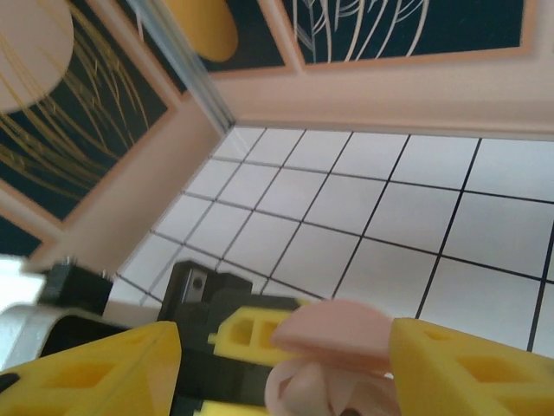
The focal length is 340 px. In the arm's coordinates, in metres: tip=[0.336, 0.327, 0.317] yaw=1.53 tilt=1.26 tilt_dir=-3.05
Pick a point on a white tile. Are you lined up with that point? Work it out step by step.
White tile: pixel (487, 303)
Going straight down, the gripper lands at: (310, 363)
Offset right in the image ≈ 0.105 m
Offset up in the image ≈ 0.134 m
Image right, in the arm's axes = (cos(yaw), sin(yaw)) = (cos(1.53), sin(1.53)) = (0.041, 0.999)
Image up, in the arm's axes = (-sin(yaw), cos(yaw)) = (-0.999, 0.041)
Move = offset right × image right + offset up × image up = 0.105 × (0.041, 0.999) + 0.134 × (-0.999, 0.041) = (-0.130, 0.110) m
Target = tip + move = (0.336, 0.327) + (-0.130, 0.110) = (0.206, 0.437) m
Length of the move = √((-0.130)² + 0.110²) = 0.170 m
Lined up (within 0.02 m)? 0.170 ≥ 0.02, so no
